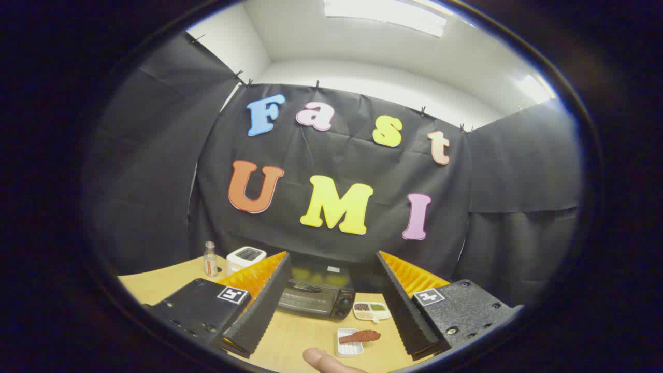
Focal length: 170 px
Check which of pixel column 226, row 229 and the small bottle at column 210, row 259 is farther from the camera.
That would be pixel column 226, row 229.
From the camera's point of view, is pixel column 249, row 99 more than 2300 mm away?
no
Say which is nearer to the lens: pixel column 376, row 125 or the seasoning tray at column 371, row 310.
The seasoning tray at column 371, row 310 is nearer.
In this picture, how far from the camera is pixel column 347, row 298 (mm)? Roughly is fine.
389 mm or so.
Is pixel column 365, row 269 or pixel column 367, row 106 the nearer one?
That would be pixel column 365, row 269.
